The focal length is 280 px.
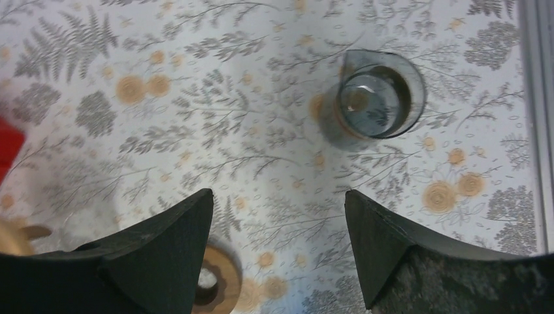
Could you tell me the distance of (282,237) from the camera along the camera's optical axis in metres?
0.37

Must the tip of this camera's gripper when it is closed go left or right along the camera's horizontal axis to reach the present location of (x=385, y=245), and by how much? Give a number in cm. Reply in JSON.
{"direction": "right", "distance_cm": 3.5}

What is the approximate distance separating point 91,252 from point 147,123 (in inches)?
13.59

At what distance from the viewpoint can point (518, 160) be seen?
1.129ft

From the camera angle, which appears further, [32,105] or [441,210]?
[32,105]

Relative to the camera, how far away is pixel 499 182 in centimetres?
34.6

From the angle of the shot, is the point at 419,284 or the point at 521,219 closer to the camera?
the point at 419,284

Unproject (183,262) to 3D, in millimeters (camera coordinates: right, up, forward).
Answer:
(-36, -38, 105)

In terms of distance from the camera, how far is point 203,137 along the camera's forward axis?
373mm

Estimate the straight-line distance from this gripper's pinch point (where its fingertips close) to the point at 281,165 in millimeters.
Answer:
217

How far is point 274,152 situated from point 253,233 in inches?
4.28

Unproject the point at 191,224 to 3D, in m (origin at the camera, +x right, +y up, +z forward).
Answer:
(-0.035, -0.026, 0.113)

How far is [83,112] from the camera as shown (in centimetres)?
38.6

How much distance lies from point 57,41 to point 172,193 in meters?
0.27

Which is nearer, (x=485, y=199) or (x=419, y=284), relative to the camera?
(x=419, y=284)

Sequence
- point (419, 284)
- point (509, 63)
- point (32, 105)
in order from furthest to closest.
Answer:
point (32, 105) > point (509, 63) > point (419, 284)

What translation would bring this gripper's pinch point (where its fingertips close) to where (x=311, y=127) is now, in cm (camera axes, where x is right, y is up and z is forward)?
(4.2, 6.0, 21.3)

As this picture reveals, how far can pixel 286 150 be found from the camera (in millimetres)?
366

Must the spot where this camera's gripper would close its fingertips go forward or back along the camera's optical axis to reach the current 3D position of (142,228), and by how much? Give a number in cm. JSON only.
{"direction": "back", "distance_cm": 5.9}

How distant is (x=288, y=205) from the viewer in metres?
0.37

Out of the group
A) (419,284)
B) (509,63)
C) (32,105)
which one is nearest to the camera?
(419,284)

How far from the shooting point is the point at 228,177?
372 mm

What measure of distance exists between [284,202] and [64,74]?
351 mm

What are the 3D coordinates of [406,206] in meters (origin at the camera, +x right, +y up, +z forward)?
(0.159, -0.058, 0.355)

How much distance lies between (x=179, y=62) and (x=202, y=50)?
0.113ft

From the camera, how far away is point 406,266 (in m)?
0.08

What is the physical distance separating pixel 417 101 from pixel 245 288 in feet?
1.00
